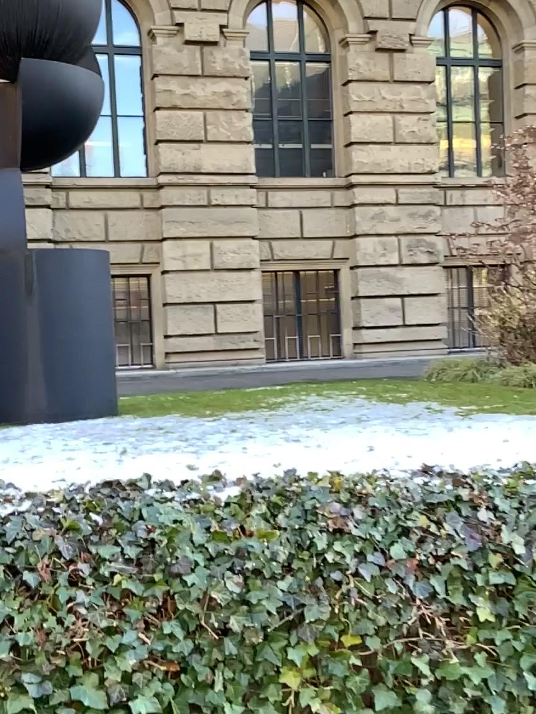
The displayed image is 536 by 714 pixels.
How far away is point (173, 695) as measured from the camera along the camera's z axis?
2406 millimetres

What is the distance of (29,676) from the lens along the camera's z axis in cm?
232

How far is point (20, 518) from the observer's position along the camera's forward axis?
106 inches

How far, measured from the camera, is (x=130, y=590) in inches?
97.0

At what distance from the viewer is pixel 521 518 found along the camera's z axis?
290 cm

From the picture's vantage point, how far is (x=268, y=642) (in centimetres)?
250

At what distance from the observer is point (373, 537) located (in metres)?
2.70

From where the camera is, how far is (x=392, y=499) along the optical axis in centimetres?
289

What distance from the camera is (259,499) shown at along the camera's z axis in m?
2.80
